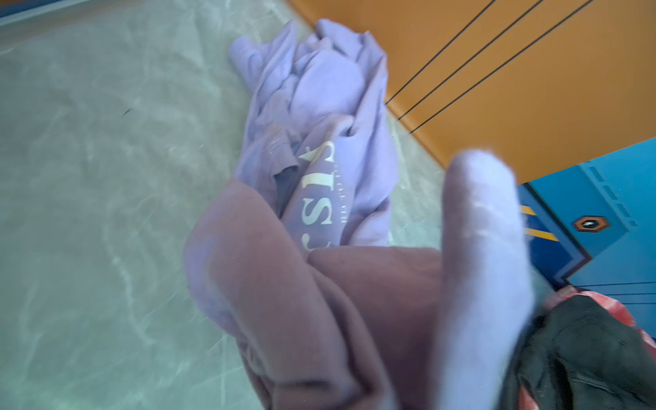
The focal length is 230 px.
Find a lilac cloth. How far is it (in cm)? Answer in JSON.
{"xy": [317, 163], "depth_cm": 20.1}
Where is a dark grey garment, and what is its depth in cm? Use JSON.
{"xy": [584, 365], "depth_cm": 37.3}
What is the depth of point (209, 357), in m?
0.173
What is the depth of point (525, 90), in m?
0.333
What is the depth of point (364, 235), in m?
0.245
